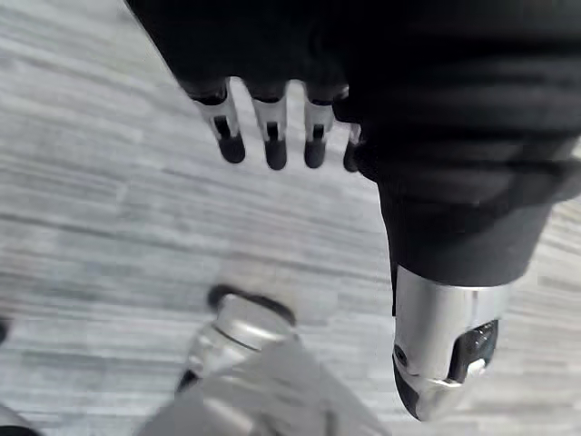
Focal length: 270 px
Verify: point <92, 347> has smaller depth from the camera than point <504, 324>. Reply YES or NO.
Answer: YES
Measure how much further back point <516, 397> is relative to point <57, 298>. (in cm)
Answer: about 37.6 centimeters
which is deeper point <347, 362> or point <130, 391>
Answer: point <347, 362>
In this picture, how far from the camera is point <4, 308>? (in cm)
Answer: about 47.9 centimeters
Based on this photo, what's the distance between point <347, 362> and point <57, 298>? (in cm)
Answer: about 62.2 centimeters
Give me the direct distance from point <130, 391> to point <504, 324>. (in cm)
Answer: about 103.3 centimeters
